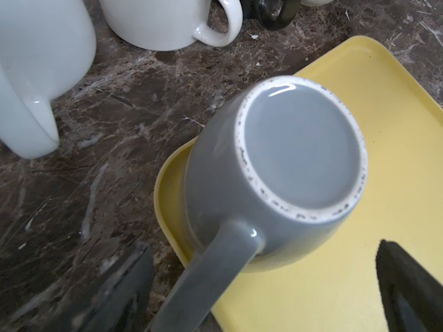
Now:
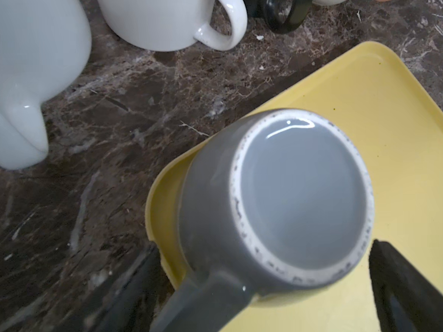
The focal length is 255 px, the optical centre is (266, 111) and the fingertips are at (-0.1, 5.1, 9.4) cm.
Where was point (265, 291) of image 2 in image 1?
[271, 234]
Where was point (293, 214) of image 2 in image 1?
[293, 165]
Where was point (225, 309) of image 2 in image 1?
[237, 258]
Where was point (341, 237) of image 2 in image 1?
[338, 182]
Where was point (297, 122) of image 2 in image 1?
[293, 85]
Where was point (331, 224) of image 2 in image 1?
[328, 171]
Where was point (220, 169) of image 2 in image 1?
[225, 127]
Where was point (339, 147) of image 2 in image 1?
[332, 107]
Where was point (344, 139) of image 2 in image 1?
[337, 101]
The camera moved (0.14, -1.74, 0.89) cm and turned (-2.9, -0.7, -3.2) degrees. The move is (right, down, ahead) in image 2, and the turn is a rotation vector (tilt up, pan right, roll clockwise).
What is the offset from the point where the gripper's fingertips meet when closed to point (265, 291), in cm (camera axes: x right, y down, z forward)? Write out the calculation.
Match in image 1: (271, 234)
Lens distortion: small
Corrected for the turn = (271, 234) rotated by (2.9, 0.7, 3.2) degrees = (268, 219)
Parallax in y = 219 - 291 = -72 px
Pixels from centre = 219 - 111 = 108 px
Depth = (focal length * move down - pixels from centre * move ahead) / parallax = (255 * (-1.74) - 108 * 0.89) / (-72) = (-443.7 - 96.12) / (-72) = -539.82 / (-72) = 7.5 cm
Right of the camera ~ 0.0 cm
Down from the camera ~ 5.0 cm
Offset = (right, down, depth) - fingertips = (0.0, 5.0, 7.5) - (-0.1, 5.1, 9.4) = (0.1, -0.1, -1.9) cm
Is that point where the fingertips would close? yes
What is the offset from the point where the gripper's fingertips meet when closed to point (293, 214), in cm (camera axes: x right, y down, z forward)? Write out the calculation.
Match in image 1: (293, 165)
Lens distortion: small
Corrected for the turn = (293, 165) rotated by (2.9, 0.7, 3.2) degrees = (293, 153)
Parallax in y = 153 - 214 = -61 px
Pixels from centre = 153 - 111 = 42 px
Depth = (focal length * move down - pixels from centre * move ahead) / parallax = (255 * (-1.74) - 42 * 0.89) / (-61) = (-443.7 - 37.38) / (-61) = -481.08 / (-61) = 7.9 cm
Right of the camera ~ 0.9 cm
Down from the camera ~ 3.0 cm
Offset = (right, down, depth) - fingertips = (0.9, 3.0, 7.9) - (-0.1, 5.1, 9.4) = (1.0, -2.1, -1.5) cm
Is that point where the fingertips would close? no
